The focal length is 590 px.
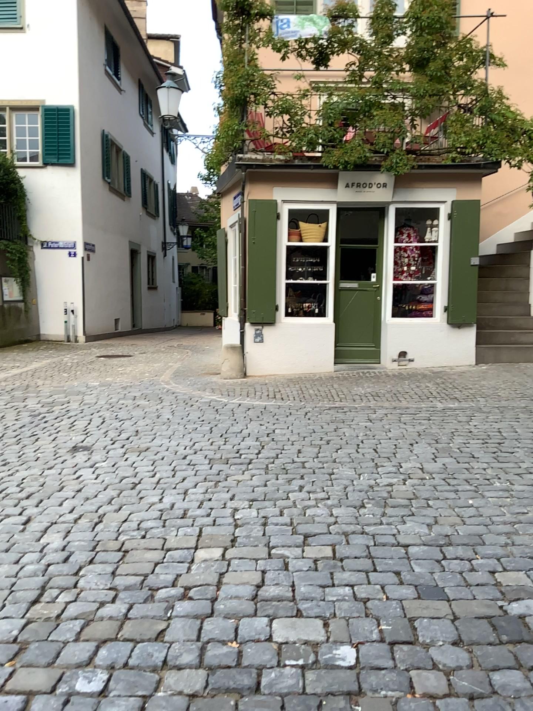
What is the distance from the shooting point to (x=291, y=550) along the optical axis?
2.94 m

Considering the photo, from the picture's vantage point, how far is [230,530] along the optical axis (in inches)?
126

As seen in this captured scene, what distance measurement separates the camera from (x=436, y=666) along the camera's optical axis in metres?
2.06

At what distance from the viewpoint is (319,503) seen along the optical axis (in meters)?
3.56

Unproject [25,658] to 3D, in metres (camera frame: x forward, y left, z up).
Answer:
(2.16, 0.89, -1.12)

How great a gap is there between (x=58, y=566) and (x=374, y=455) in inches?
97.1

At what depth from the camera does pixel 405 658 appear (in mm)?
2109

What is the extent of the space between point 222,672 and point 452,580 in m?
1.15

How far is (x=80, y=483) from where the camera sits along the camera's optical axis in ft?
13.1

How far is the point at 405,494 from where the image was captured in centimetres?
367

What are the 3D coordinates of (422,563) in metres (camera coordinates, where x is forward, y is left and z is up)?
(2.79, -0.73, -0.99)

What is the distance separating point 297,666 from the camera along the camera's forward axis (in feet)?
6.79

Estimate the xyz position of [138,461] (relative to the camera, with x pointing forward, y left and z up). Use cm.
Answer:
(445, 97, -81)

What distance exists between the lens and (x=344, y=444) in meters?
4.79

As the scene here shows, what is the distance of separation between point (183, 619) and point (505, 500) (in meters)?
2.11

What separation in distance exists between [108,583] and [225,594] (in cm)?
55
